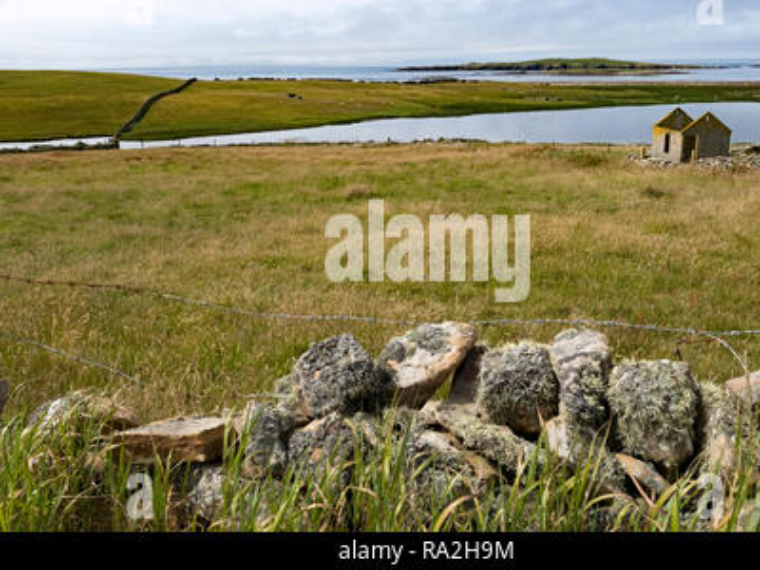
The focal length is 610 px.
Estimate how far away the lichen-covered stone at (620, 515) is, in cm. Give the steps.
Edge pixels: (587, 513), (646, 513)
Real size ≈ 34.7 cm
Apparent size = 646 - 587 = 59 px
Distance = focal length * real size / apparent size = 610 * 34.7 / 59 = 358.8 cm
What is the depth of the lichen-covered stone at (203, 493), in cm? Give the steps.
Edge pixels: (210, 466), (206, 521)
Real size ≈ 35.0 cm
Apparent size = sqrt((210 - 206)^2 + (521 - 466)^2) = 55 px
Distance = focal length * real size / apparent size = 610 * 35.0 / 55 = 388.2 cm
